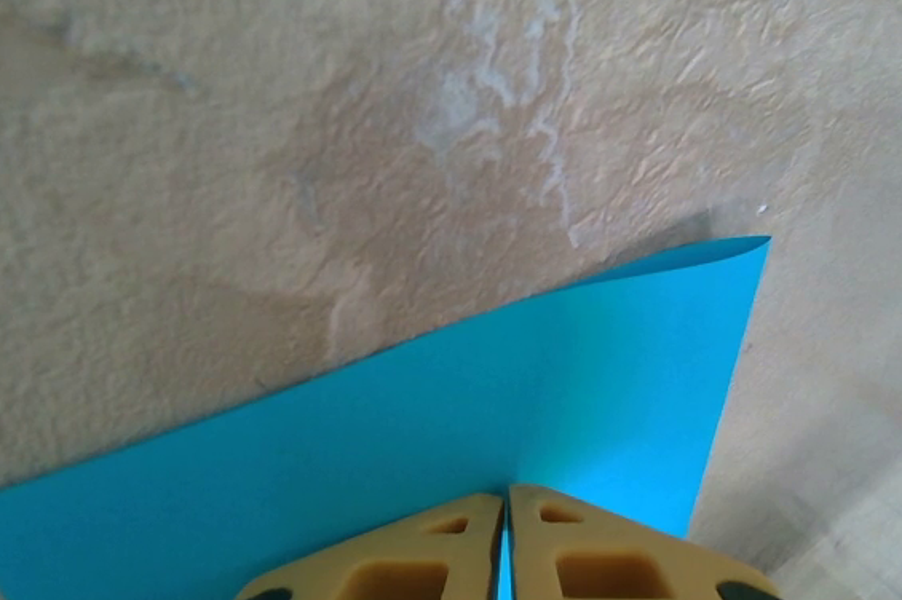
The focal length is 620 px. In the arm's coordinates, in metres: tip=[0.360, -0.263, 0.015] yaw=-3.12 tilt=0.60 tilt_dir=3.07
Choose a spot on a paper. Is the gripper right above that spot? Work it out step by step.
Paper: pixel (585, 388)
Spot straight below the gripper: (497, 511)
Gap right in the image ~ 0.012 m
Gap up in the image ~ 0.020 m
Image right, in the arm's axes = (cos(yaw), sin(yaw)) = (cos(-3.12), sin(-3.12)) = (-1.000, -0.022)
Image up, in the arm's axes = (-sin(yaw), cos(yaw)) = (0.022, -1.000)
Move = gap right * image right + gap up * image up = 0.012 * (-1.000, -0.022) + 0.020 * (0.022, -1.000) = (-0.012, -0.020) m
New position = tip + move = (0.360, -0.263) + (-0.012, -0.020) = (0.348, -0.283) m
Length of the move = sqrt((-0.012)**2 + (-0.020)**2) = 0.023 m
Lined up (within 0.02 m)? 0.023 >= 0.02, so no
